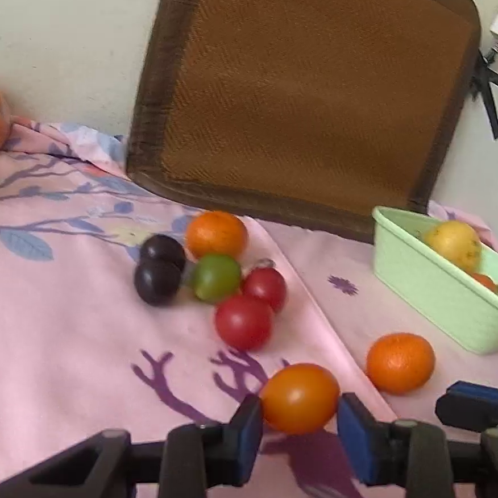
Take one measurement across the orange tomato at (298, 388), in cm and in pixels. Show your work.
True size ≈ 2.7 cm
Opposite edges: (294, 364), (308, 433)
Apparent size = √((308 − 294)² + (433 − 364)²) = 70 px
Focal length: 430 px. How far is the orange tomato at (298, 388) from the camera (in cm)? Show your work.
Depth = focal length × true size ÷ apparent size = 430 × 2.7 ÷ 70 = 16.6 cm
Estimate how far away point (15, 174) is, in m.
0.283
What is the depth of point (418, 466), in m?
0.083
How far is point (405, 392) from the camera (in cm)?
23.4
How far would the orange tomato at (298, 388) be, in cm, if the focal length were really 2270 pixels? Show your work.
Depth = focal length × true size ÷ apparent size = 2270 × 2.7 ÷ 70 = 87.6 cm
